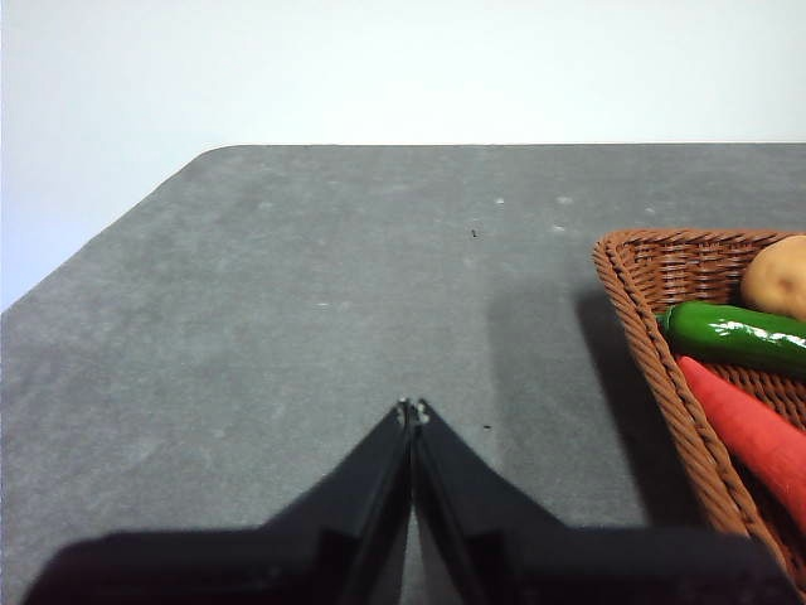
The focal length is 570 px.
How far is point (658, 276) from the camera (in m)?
0.37
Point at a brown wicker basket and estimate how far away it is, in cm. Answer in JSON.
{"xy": [660, 377], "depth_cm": 24.2}
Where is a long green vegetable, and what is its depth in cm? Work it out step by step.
Location: (737, 337)
Endpoints: (728, 364), (738, 308)
Size in pixels = √((738 - 728)² + (364 - 308)²) = 57 px
Physical size ≈ 3.2 cm
Distance from the camera = focal length × physical size / size in pixels = 570 × 3.2 / 57 = 32.0 cm
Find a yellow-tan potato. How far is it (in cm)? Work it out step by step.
Location: (781, 276)
Endpoints: (773, 243), (773, 313)
Size in pixels = 313 - 243 = 70 px
Physical size ≈ 4.1 cm
Distance from the camera = focal length × physical size / size in pixels = 570 × 4.1 / 70 = 33.4 cm
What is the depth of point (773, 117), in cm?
71.1
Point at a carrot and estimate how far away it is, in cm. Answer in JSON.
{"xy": [754, 435], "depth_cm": 24.5}
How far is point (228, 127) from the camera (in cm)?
74.7
